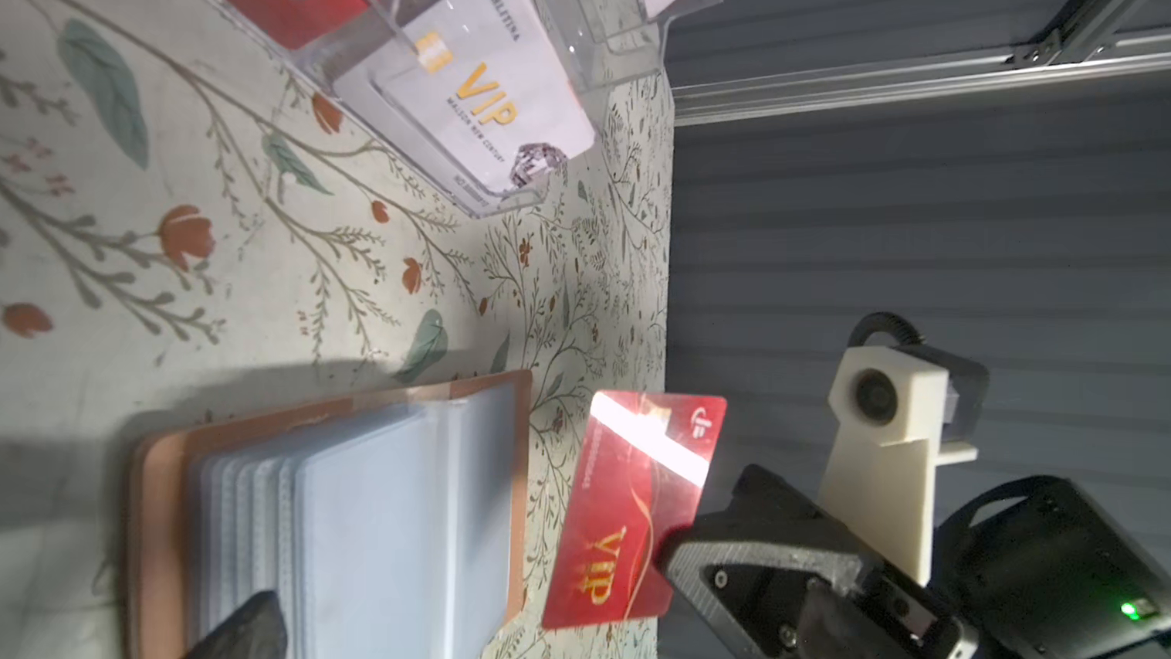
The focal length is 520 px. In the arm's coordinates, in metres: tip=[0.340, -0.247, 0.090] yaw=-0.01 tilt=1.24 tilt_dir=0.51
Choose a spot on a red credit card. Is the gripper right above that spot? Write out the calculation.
Red credit card: pixel (633, 507)
Where the gripper would land: (321, 577)
Error right in the picture: about 0.093 m
Error up in the picture: about -0.007 m (measured parallel to the ground, though from here the point appears above the landing spot)
Picture right, in the arm's axes = (cos(yaw), sin(yaw)) = (cos(-0.01), sin(-0.01)) = (1.000, -0.010)
Picture up, in the arm's axes = (-sin(yaw), cos(yaw)) = (0.010, 1.000)
Move = error right * picture right + error up * picture up = 0.093 * (1.000, -0.010) + (-0.007) * (0.010, 1.000) = (0.093, -0.008) m
Goal = tip + move = (0.340, -0.247) + (0.093, -0.008) = (0.433, -0.255) m
Distance to move = sqrt(0.093^2 + (-0.008)^2) = 0.093 m
Lined up (within 0.02 m)? 0.093 >= 0.02, so no
